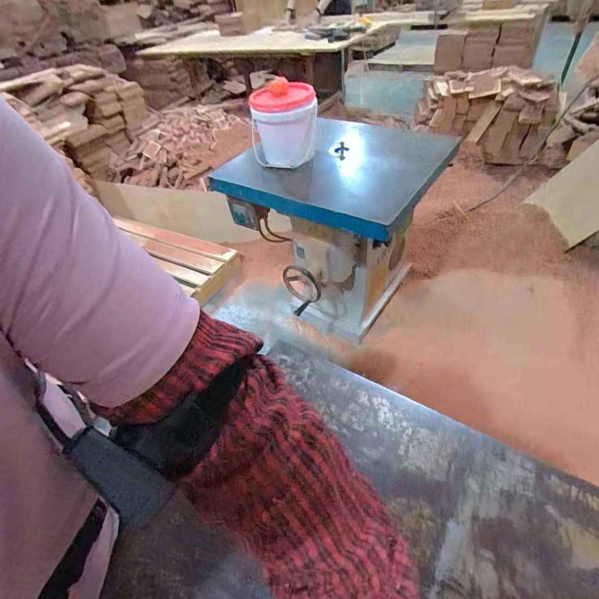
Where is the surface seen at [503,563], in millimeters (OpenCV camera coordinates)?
(220, 285, 366)

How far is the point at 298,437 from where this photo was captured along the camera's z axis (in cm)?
23.4

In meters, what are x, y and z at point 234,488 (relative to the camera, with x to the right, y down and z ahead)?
(-0.044, 0.128, 0.230)

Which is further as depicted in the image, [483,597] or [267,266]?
[267,266]

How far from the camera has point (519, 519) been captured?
39.4 cm

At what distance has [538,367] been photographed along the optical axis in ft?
4.574

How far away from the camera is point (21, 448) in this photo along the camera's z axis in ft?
0.637

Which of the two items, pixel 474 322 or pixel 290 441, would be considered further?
pixel 474 322

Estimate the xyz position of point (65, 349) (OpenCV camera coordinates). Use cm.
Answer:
(-12.4, 2.6, 17.9)

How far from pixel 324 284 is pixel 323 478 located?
1127 millimetres

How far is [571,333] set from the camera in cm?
155.9

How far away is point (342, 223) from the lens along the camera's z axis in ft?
2.997

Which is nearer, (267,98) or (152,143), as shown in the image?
(267,98)

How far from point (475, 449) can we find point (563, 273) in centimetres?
180.0

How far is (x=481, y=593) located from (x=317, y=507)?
26.6 cm

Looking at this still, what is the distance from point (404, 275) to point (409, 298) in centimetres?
12.7

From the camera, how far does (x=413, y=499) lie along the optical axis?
1.362ft

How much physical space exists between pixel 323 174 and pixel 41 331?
3.416 feet

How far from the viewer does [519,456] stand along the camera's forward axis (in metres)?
0.436

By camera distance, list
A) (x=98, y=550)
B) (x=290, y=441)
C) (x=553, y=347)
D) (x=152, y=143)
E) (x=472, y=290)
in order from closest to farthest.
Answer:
(x=290, y=441) → (x=98, y=550) → (x=553, y=347) → (x=472, y=290) → (x=152, y=143)

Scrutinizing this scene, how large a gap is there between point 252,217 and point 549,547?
104.0 centimetres

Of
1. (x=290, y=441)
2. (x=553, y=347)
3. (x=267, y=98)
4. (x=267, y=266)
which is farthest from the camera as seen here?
(x=267, y=266)

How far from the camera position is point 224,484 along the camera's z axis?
0.232 m
